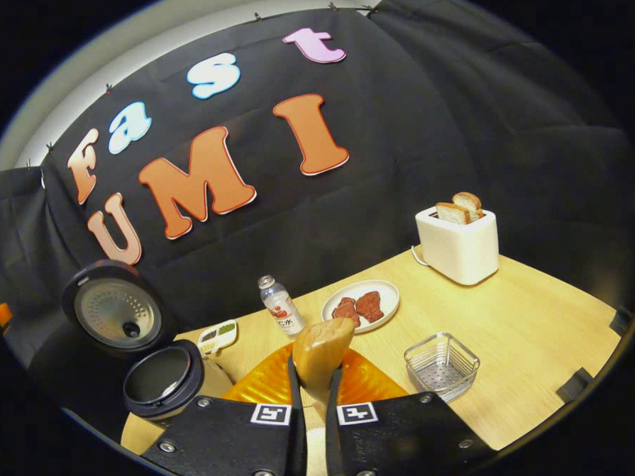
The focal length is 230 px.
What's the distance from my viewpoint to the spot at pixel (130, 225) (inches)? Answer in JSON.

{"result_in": 24.6}

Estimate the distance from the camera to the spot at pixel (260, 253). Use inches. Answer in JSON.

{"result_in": 28.4}

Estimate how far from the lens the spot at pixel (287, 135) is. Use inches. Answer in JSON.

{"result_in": 24.8}

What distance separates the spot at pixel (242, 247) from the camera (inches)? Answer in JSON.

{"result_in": 27.8}

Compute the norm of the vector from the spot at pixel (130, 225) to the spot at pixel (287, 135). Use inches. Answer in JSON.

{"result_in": 26.0}

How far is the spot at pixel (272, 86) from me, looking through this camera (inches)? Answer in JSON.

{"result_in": 22.5}

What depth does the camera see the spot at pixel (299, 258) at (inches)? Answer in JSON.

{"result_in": 29.1}

